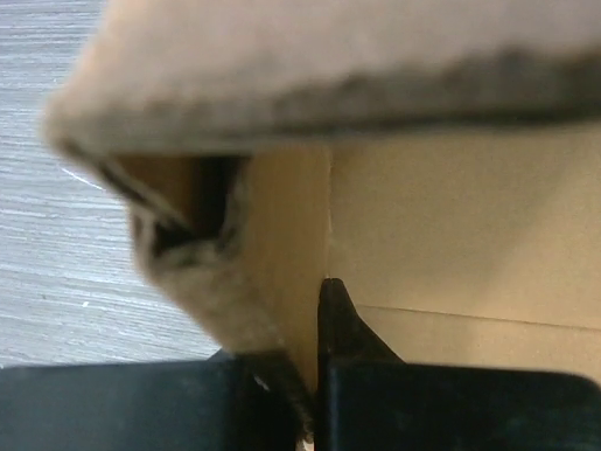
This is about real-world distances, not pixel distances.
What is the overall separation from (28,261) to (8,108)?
11.0 centimetres

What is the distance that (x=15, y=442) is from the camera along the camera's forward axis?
32 mm

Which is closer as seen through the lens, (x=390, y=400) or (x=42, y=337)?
(x=390, y=400)

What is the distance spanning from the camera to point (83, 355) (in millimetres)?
272

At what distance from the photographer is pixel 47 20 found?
1.059ft

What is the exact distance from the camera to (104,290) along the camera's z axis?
27.6cm

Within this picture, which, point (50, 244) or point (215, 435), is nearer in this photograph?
point (215, 435)

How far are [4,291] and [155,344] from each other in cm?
11.4

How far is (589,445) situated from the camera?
0.100ft

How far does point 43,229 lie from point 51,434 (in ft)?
0.98

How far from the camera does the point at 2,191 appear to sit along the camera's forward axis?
30.7cm

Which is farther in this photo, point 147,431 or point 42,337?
point 42,337

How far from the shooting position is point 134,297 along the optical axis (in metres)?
0.27

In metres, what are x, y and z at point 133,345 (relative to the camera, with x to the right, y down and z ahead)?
(-0.097, 0.069, 0.265)

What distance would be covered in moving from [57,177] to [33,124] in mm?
45

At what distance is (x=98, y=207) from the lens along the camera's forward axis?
0.941 feet

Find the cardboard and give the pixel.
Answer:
(487, 243)

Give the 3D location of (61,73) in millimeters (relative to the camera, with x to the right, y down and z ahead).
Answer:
(-161, -103, 312)
